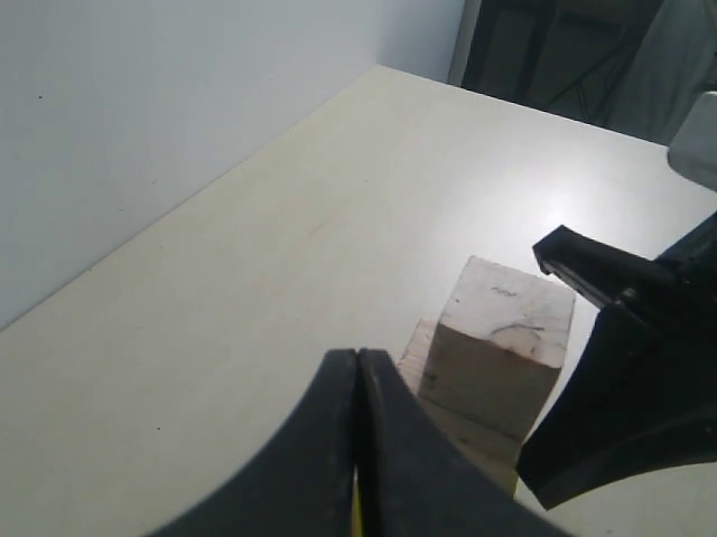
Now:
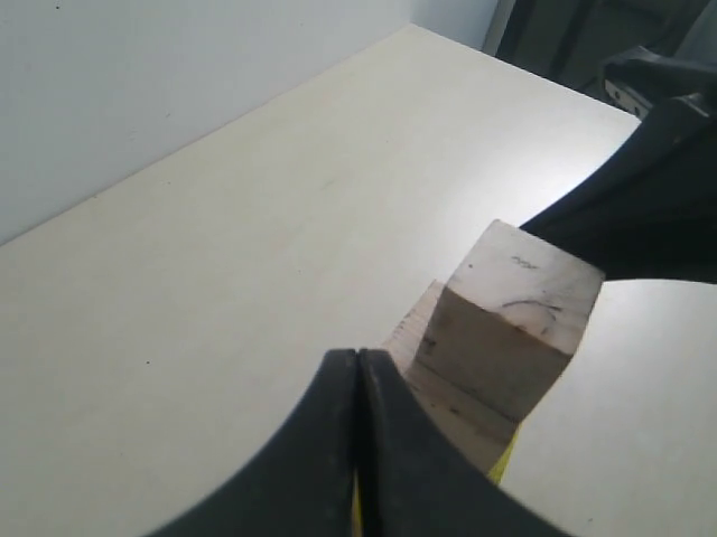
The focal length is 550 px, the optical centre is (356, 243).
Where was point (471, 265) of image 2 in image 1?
[457, 300]
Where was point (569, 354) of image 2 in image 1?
[558, 367]
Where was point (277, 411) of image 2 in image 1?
hidden
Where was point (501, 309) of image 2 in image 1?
[490, 336]
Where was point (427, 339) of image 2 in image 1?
[427, 374]
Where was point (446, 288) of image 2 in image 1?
[439, 323]
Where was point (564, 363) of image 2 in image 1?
[554, 376]
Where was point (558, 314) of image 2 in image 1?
[541, 334]
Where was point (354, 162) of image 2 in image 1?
[340, 204]
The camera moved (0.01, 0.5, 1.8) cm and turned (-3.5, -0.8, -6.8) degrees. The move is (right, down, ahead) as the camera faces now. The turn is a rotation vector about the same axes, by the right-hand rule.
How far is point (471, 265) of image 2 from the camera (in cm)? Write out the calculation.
Match in image 1: (457, 300)
Lens distortion: small
Corrected for the turn = (457, 300) rotated by (3.5, 0.8, 6.8) degrees = (459, 278)
Disparity in y = 278 - 265 = 13 px
Pixels from centre = 278 - 243 = 35 px
Depth = (focal length * move down - pixels from centre * move ahead) / disparity = (550 * 0.5 - 35 * 1.8) / 13 = (275 - 63) / 13 = 212 / 13 = 16.3 cm
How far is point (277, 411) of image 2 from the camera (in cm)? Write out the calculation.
Match in image 1: hidden, so can't triangulate
Estimated depth: about 37.4 cm
